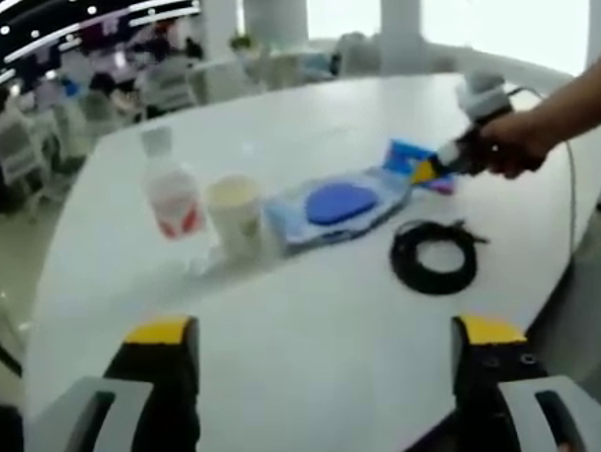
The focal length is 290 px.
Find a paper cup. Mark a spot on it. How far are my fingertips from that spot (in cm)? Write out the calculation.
Where the fingertips would meet: at (314, 311), depth ≈ 12.4 cm
Paper cup: at (231, 198), depth ≈ 31.0 cm
Ahead = object depth - fingertip depth = 31.0 - 12.4 = 18.6 cm
Right of the fingertips ≈ -9.5 cm
Down from the fingertips ≈ -5.1 cm
Total distance = sqrt(ahead^2 + right^2 + down^2) = sqrt(18.6^2 + (-9.5)^2 + (-5.1)^2) = 21.5 cm
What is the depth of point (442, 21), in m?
2.338
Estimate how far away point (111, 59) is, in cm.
228.7
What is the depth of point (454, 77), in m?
1.583
